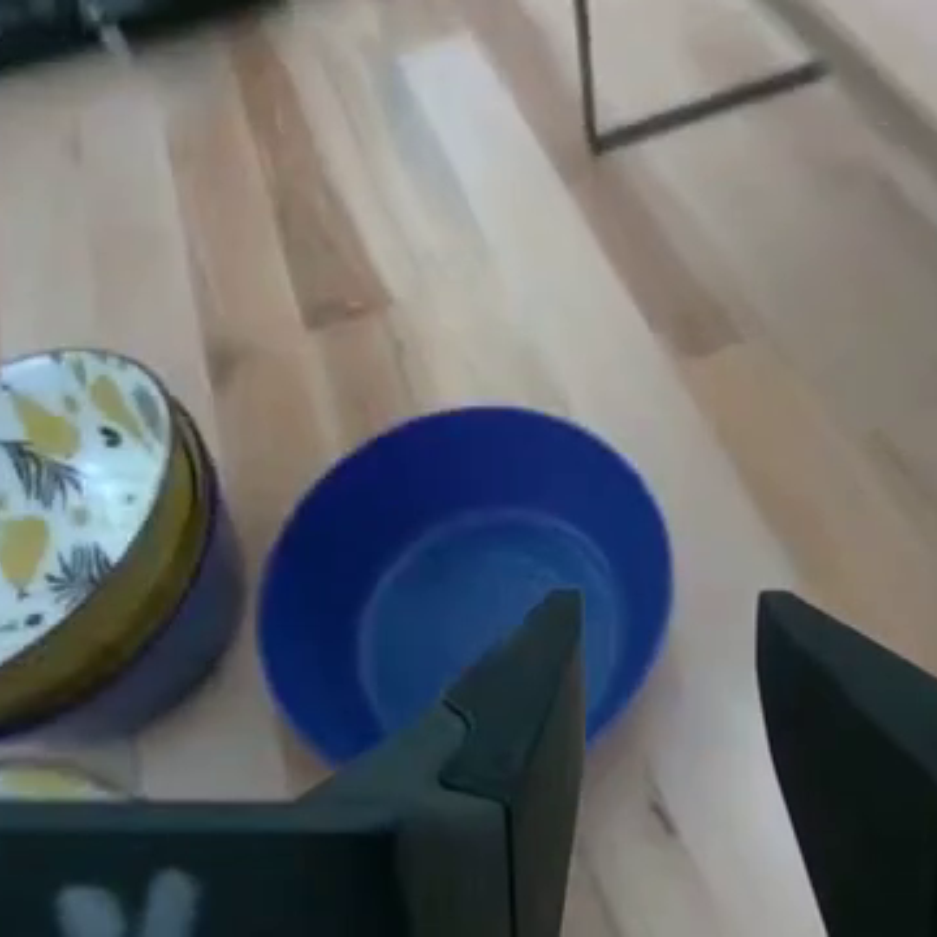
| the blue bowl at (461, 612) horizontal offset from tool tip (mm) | 53 to the left |
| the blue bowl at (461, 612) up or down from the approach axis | down |
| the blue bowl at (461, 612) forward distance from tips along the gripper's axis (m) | 0.15 |
